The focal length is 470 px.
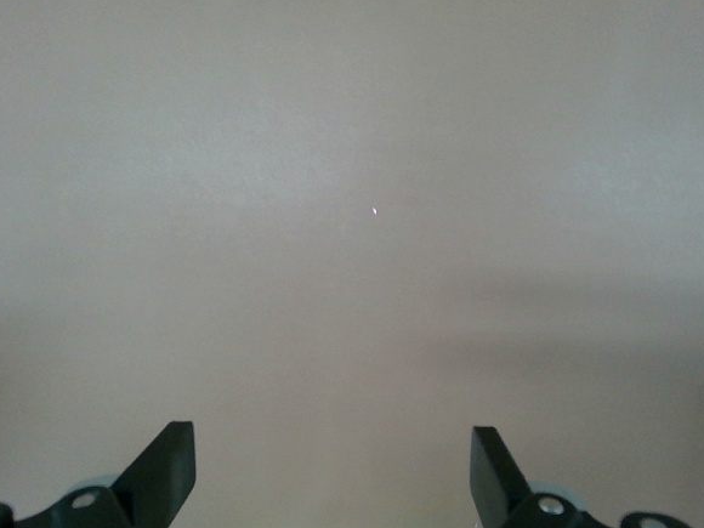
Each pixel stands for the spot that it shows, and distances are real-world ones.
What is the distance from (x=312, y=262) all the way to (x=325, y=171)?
0.12m

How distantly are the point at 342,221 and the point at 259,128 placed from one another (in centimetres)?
16.9

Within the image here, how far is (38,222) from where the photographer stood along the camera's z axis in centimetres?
67.5

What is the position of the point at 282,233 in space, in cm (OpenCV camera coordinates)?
(-9.6, -4.1, 65.0)

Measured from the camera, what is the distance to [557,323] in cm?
63.4

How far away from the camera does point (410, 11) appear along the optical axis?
0.61 meters

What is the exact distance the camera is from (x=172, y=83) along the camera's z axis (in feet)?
2.10

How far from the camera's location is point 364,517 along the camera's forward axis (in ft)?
2.24

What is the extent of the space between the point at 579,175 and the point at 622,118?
0.293 ft

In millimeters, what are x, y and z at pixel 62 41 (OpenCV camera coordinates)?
(-392, -301, 647)

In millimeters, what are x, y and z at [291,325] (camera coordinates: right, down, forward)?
(-84, 87, 662)

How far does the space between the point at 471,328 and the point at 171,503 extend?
0.56 metres

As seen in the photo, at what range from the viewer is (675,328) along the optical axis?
0.62 m

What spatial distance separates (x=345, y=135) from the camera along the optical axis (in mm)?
631

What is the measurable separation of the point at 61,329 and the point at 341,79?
1.758ft

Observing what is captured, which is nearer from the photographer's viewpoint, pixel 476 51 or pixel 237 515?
pixel 476 51

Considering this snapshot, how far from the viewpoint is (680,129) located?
0.60 m

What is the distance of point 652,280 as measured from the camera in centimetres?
61.9

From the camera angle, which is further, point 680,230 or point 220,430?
point 220,430

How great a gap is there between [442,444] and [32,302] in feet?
2.06
